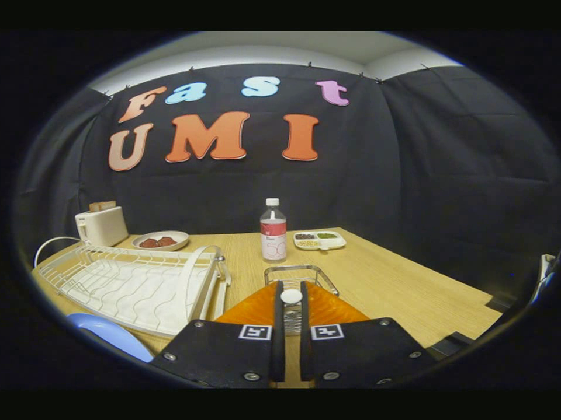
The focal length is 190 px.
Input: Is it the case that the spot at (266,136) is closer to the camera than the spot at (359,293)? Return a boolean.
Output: false
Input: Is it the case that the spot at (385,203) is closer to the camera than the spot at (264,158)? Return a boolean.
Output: false
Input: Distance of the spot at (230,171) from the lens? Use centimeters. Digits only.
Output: 70.6
